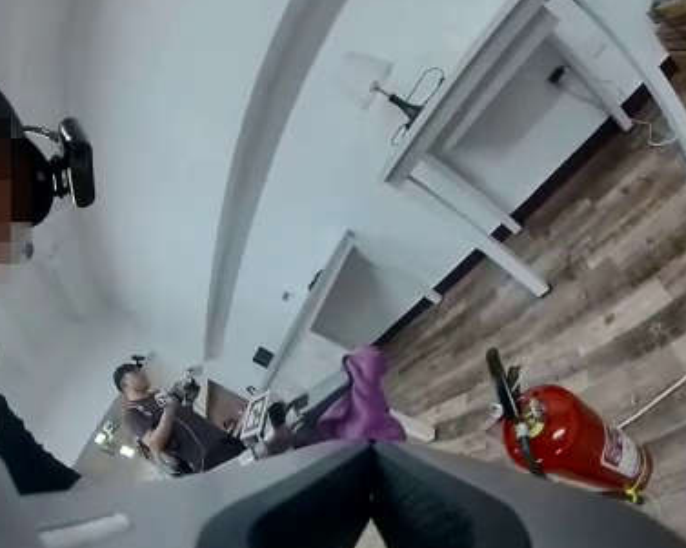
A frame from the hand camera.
Point <605, 341> or point <417, 237>: which one is nearer the camera?
Point <605, 341>
Find the distance between point <228, 73> and the camera.
Around 1.14 m
Work out how far point <574, 445> is from the camera's viewpoint.
Around 0.23 m
does point <262, 354> sit closer to the lens than point <315, 354> does
Yes
Let me check the distance from point <417, 237> to point <228, 73>.
Around 1.27 m
From the camera, how far is point <130, 277>?
Around 2.49 m
